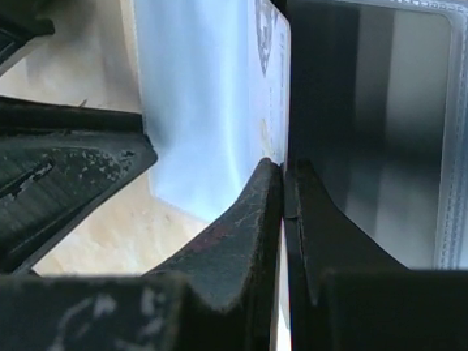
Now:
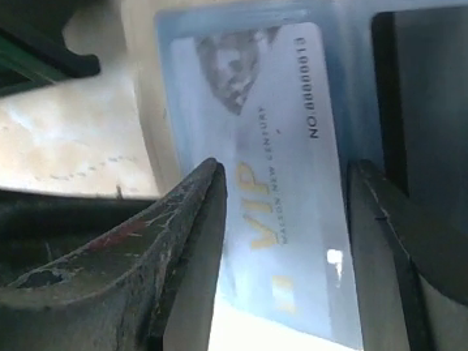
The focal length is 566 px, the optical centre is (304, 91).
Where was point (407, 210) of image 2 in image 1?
on the gripper
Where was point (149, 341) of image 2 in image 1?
on the gripper
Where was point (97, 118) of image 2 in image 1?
[86, 74]
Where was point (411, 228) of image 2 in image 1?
on the gripper
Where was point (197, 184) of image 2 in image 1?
on the gripper
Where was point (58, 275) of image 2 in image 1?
on the gripper
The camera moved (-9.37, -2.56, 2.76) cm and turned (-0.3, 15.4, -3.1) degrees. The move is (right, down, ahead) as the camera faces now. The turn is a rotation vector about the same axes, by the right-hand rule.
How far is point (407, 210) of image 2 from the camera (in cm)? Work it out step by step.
Same point in image 1: it moves with the camera, so can't triangulate
Depth by eye ≈ 10.5 cm
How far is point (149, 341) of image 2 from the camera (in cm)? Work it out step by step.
Same point in image 1: it moves with the camera, so can't triangulate
Depth by eye ≈ 7.2 cm
